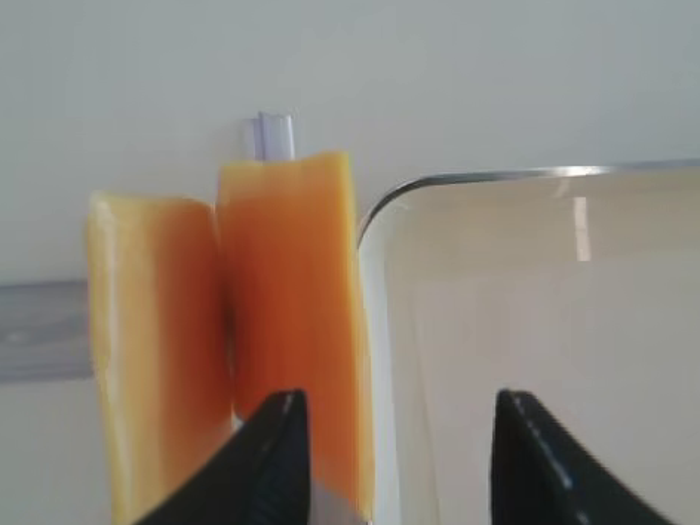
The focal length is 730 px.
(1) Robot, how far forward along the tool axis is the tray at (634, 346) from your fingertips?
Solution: About 0.118 m
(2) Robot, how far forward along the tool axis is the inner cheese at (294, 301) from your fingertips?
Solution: About 0.062 m
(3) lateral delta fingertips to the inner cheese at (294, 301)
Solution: Left: 0.026 m
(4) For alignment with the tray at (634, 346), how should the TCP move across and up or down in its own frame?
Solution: Right: 0.081 m, then down: 0.051 m
